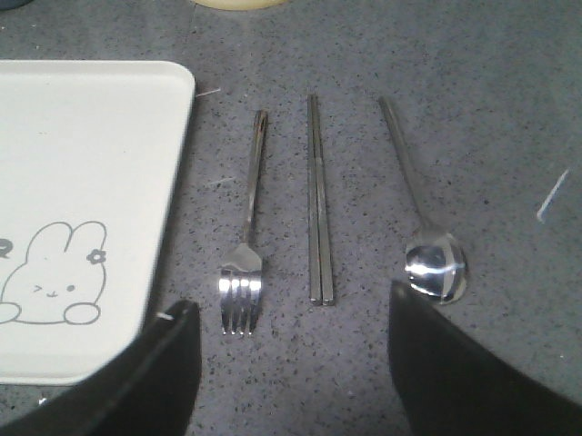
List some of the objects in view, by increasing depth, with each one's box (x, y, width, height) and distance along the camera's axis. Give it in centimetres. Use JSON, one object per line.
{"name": "metal chopstick", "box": [308, 94, 27, 211], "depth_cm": 26.6}
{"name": "metal fork", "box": [218, 110, 49, 225], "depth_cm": 26.9}
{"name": "metal spoon", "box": [378, 97, 89, 207], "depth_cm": 27.4}
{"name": "white plastic tray", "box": [0, 61, 195, 323], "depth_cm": 33.5}

